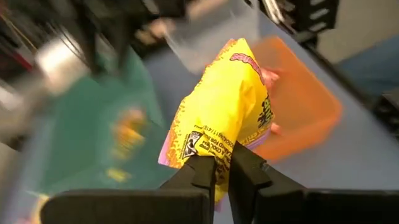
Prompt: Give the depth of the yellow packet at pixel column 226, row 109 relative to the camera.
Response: 8.6 centimeters

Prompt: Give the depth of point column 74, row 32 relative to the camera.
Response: 21.9 centimeters

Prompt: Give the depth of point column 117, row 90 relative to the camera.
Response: 47.2 centimeters

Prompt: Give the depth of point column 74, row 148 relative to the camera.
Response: 37.3 centimeters

